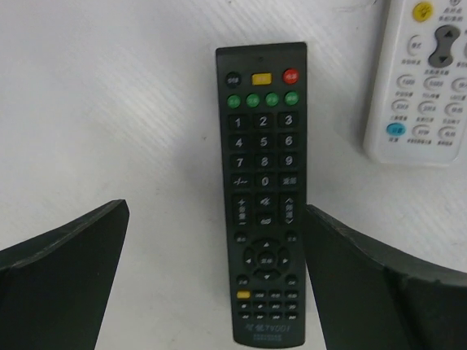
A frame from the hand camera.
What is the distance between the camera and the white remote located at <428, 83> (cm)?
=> 14.8
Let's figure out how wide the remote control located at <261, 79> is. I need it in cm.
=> 4.4
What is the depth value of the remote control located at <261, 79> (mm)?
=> 161
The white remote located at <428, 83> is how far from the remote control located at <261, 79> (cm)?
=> 7.8
